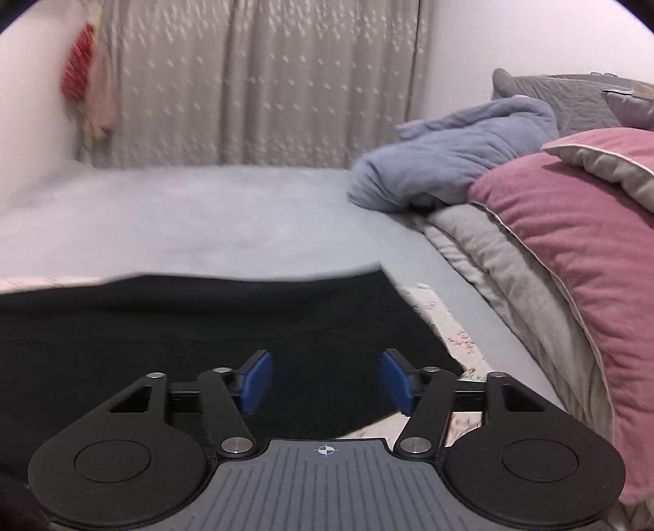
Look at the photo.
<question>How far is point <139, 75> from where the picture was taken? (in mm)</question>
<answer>~1362 millimetres</answer>
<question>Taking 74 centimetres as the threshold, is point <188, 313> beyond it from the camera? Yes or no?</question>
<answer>no</answer>
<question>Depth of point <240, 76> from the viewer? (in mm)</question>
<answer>~1478 millimetres</answer>
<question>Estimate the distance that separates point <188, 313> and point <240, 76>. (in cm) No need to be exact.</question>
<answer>~177 centimetres</answer>
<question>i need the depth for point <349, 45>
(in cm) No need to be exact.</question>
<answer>~149 centimetres</answer>
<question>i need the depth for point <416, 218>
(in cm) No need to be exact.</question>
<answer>~68 centimetres</answer>
